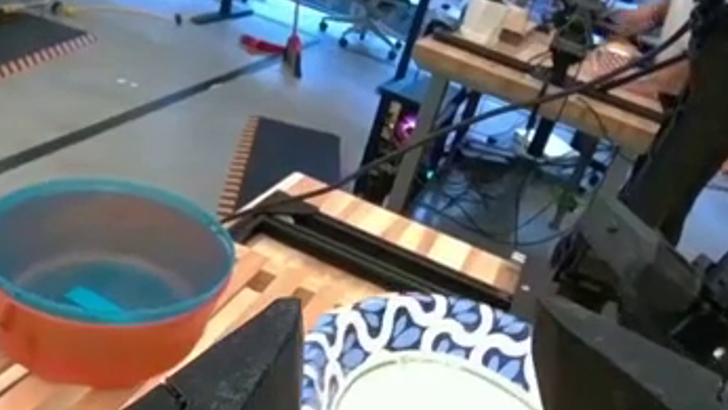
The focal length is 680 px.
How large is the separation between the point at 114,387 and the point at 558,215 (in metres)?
3.134

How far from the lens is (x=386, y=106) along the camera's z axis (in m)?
2.932

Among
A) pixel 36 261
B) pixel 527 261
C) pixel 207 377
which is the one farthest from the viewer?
pixel 527 261

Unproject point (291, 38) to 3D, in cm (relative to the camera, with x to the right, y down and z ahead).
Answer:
(-51.5, -117.5, 482.5)

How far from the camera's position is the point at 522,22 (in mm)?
2575

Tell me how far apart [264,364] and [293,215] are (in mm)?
772

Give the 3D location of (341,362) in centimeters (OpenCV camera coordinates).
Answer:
(-1.1, 7.5, 32.5)

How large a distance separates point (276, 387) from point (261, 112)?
3.735 meters

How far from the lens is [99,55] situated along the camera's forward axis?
12.471 ft

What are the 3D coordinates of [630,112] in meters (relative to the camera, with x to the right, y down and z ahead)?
(0.831, -0.289, 2.131)

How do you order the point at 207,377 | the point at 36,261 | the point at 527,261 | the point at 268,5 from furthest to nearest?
the point at 268,5, the point at 527,261, the point at 36,261, the point at 207,377

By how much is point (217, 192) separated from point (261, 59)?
6.556ft

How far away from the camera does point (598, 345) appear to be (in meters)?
0.085

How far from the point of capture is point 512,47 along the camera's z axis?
2.544 meters

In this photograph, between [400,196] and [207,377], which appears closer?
[207,377]

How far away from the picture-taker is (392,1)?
16.292 feet

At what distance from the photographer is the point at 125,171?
273.4 cm

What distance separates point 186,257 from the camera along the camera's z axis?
1.202 ft

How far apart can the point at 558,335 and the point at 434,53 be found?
2248 mm

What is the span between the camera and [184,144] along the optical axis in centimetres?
310.9

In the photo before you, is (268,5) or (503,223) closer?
(503,223)

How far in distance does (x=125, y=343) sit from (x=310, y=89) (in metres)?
4.103

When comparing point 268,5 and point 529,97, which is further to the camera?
point 268,5
